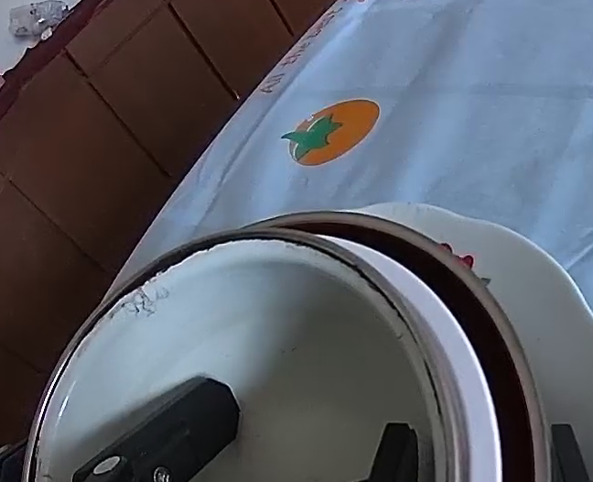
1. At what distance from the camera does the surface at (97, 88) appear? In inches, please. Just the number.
69.0
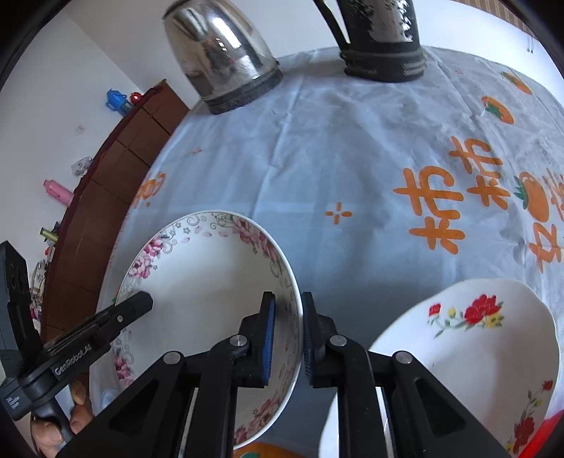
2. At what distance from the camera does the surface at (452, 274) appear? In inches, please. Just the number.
4.6
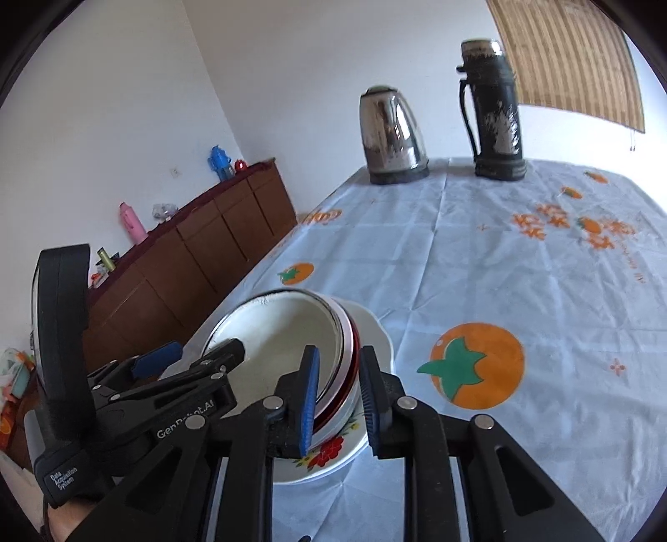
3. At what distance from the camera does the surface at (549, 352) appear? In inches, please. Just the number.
6.5
